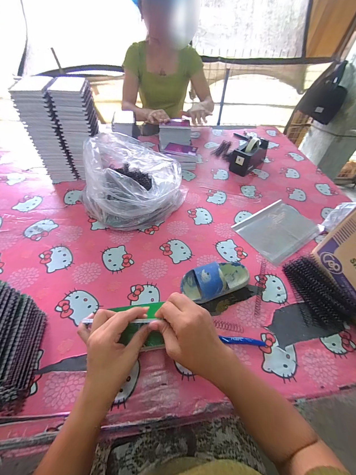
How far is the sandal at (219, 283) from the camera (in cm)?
49.3
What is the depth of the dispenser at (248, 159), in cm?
86.4
